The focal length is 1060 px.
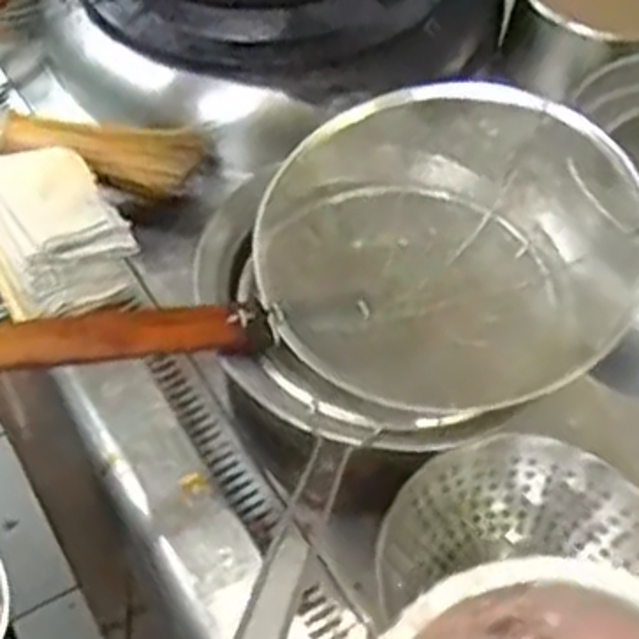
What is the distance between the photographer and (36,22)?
1.174 metres

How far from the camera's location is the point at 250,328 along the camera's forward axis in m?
0.788

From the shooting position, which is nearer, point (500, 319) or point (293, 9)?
point (500, 319)

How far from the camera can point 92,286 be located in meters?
0.894

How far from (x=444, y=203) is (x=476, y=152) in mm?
48

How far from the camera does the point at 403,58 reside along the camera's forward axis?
1.096 metres

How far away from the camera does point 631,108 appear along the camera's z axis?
1068 millimetres

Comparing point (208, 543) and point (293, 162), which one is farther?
point (208, 543)

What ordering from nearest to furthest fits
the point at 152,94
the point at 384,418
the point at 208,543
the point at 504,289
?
the point at 384,418, the point at 504,289, the point at 208,543, the point at 152,94

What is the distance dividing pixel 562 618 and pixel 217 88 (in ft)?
2.674

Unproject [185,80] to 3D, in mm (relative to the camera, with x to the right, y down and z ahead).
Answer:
(-145, -259, 1131)

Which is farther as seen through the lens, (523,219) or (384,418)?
(523,219)

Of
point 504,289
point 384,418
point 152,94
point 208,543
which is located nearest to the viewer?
point 384,418

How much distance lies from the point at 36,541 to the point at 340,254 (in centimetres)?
92.4

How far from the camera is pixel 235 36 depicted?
105.8 centimetres

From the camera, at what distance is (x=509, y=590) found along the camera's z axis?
0.431 metres

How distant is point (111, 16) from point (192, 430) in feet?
1.503

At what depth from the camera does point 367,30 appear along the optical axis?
107.8 cm

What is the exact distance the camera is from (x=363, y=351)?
78.1cm

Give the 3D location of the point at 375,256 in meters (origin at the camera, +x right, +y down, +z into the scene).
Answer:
(0.045, -0.051, 0.860)

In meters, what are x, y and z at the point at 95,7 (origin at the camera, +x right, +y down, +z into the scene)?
(-0.237, -0.330, 1.096)

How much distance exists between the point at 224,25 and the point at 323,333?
0.432 meters

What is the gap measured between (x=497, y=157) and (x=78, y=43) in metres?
0.495
